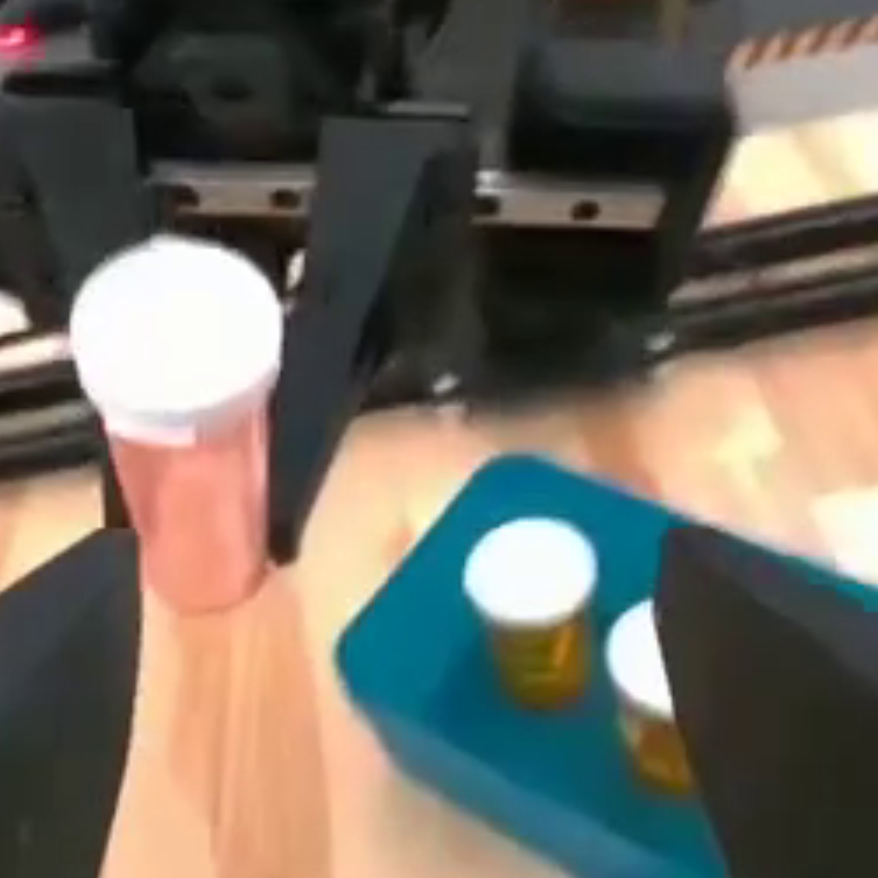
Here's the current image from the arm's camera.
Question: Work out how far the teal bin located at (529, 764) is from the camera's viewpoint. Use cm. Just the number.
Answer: 42.2

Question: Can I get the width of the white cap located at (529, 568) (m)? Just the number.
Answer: 0.048

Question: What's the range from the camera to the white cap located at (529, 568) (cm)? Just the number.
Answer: 42.8

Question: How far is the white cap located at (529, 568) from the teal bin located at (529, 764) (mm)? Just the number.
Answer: 73

